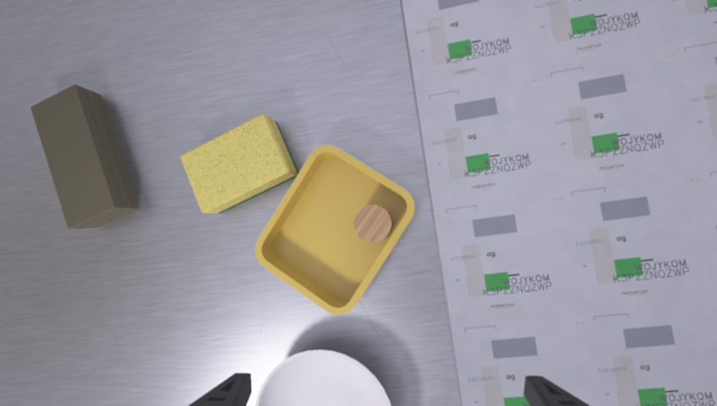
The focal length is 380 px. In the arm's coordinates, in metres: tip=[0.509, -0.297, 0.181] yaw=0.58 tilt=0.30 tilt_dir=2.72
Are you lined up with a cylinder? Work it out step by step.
Cylinder: pixel (373, 223)
Going straight down, the gripper lands at: (408, 282)
Error right in the image ~ -0.029 m
Error up in the image ~ 0.051 m
Image right, in the arm's axes = (cos(yaw), sin(yaw)) = (cos(0.58), sin(0.58)) = (0.836, 0.548)
Image up, in the arm's axes = (-sin(yaw), cos(yaw)) = (-0.548, 0.836)
Move = error right * image right + error up * image up = -0.029 * (0.836, 0.548) + 0.051 * (-0.548, 0.836) = (-0.052, 0.027) m
Goal = tip + move = (0.509, -0.297) + (-0.052, 0.027) = (0.457, -0.270) m
Distance to move = sqrt((-0.052)**2 + 0.027**2) = 0.059 m
Lined up (within 0.02 m)? 0.059 >= 0.02, so no
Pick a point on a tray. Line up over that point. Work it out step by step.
Tray: pixel (325, 232)
Going straight down, the gripper lands at: (408, 282)
Error right in the image ~ -0.075 m
Error up in the image ~ 0.042 m
Image right, in the arm's axes = (cos(yaw), sin(yaw)) = (cos(0.58), sin(0.58)) = (0.836, 0.548)
Image up, in the arm's axes = (-sin(yaw), cos(yaw)) = (-0.548, 0.836)
Move = error right * image right + error up * image up = -0.075 * (0.836, 0.548) + 0.042 * (-0.548, 0.836) = (-0.086, -0.006) m
Goal = tip + move = (0.509, -0.297) + (-0.086, -0.006) = (0.423, -0.303) m
Distance to move = sqrt((-0.086)**2 + (-0.006)**2) = 0.086 m
Lined up already (within 0.02 m)? 0.086 >= 0.02, so no
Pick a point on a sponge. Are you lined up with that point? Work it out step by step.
Sponge: pixel (239, 165)
Going straight down, the gripper lands at: (408, 282)
Error right in the image ~ -0.147 m
Error up in the image ~ 0.100 m
Image right, in the arm's axes = (cos(yaw), sin(yaw)) = (cos(0.58), sin(0.58)) = (0.836, 0.548)
Image up, in the arm's axes = (-sin(yaw), cos(yaw)) = (-0.548, 0.836)
Move = error right * image right + error up * image up = -0.147 * (0.836, 0.548) + 0.100 * (-0.548, 0.836) = (-0.178, 0.003) m
Goal = tip + move = (0.509, -0.297) + (-0.178, 0.003) = (0.331, -0.294) m
Distance to move = sqrt((-0.178)**2 + 0.003**2) = 0.178 m
Lined up (within 0.02 m)? 0.178 >= 0.02, so no
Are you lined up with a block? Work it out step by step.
Block: pixel (84, 158)
Going straight down, the gripper lands at: (408, 282)
Error right in the image ~ -0.303 m
Error up in the image ~ 0.108 m
Image right, in the arm's axes = (cos(yaw), sin(yaw)) = (cos(0.58), sin(0.58)) = (0.836, 0.548)
Image up, in the arm's axes = (-sin(yaw), cos(yaw)) = (-0.548, 0.836)
Move = error right * image right + error up * image up = -0.303 * (0.836, 0.548) + 0.108 * (-0.548, 0.836) = (-0.312, -0.076) m
Goal = tip + move = (0.509, -0.297) + (-0.312, -0.076) = (0.197, -0.373) m
Distance to move = sqrt((-0.312)**2 + (-0.076)**2) = 0.321 m
Lined up (within 0.02 m)? 0.321 >= 0.02, so no
